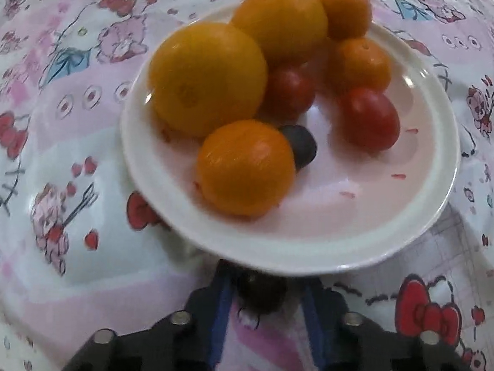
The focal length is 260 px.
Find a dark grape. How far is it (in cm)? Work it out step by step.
Location: (300, 142)
Edges: (293, 124), (309, 163)
Size in pixels = sqrt((309 - 293)^2 + (163 - 124)^2) = 42 px
Actual size: about 2.2 cm
Depth = focal length * actual size / size in pixels = 260 * 2.2 / 42 = 13.6 cm
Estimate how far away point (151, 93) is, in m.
0.116
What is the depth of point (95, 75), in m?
0.140
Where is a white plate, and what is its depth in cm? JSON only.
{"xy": [425, 228], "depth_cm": 10.3}
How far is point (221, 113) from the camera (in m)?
0.116
